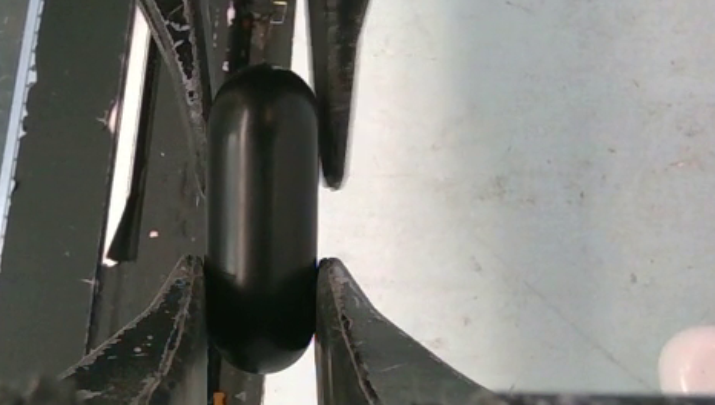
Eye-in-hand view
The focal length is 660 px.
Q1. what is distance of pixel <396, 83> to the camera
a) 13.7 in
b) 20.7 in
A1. a)

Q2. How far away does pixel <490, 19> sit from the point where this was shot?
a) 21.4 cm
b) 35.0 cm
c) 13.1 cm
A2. b)

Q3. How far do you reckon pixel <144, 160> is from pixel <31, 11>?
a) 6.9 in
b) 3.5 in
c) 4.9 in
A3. c)

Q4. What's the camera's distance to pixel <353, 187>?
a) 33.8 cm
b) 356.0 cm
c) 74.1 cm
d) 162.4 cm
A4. a)

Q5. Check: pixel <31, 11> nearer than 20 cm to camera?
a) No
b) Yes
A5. a)

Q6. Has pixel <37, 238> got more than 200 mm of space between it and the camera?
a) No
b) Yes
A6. b)

